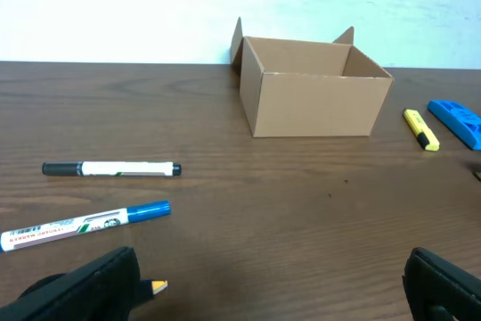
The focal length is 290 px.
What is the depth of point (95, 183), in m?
0.310
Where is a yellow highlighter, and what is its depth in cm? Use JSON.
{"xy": [428, 142], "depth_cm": 45.0}
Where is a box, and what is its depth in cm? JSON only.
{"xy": [315, 86], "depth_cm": 37.7}
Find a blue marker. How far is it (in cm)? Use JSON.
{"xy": [22, 237], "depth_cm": 23.7}
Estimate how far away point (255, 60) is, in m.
0.380
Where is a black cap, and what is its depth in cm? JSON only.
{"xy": [68, 168], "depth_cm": 30.4}
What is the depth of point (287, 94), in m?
0.377
